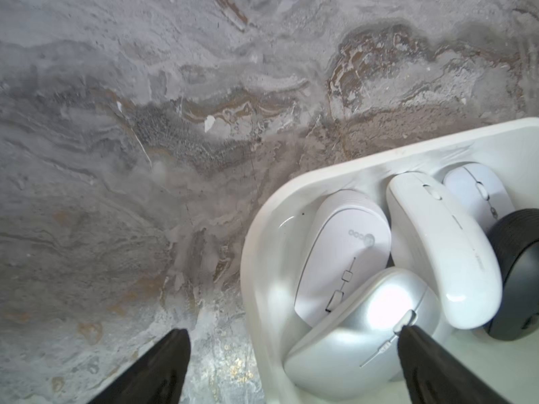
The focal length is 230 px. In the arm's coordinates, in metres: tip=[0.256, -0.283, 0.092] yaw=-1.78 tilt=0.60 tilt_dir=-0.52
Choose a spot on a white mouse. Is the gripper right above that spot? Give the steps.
White mouse: pixel (471, 181)
Where the gripper would land: (274, 290)
Gap right in the picture ≈ 0.159 m
Gap up in the picture ≈ 0.078 m
Picture right, in the arm's axes = (cos(yaw), sin(yaw)) = (cos(-1.78), sin(-1.78)) = (-0.208, -0.978)
Picture up, in the arm's axes = (-sin(yaw), cos(yaw)) = (0.978, -0.208)
Move = gap right × picture right + gap up × picture up = 0.159 × (-0.208, -0.978) + 0.078 × (0.978, -0.208) = (0.043, -0.172) m
Goal = tip + move = (0.256, -0.283) + (0.043, -0.172) = (0.299, -0.455) m
Distance to move = √(0.043² + (-0.172)²) = 0.177 m
Lined up (within 0.02 m)? 0.177 ≥ 0.02, so no
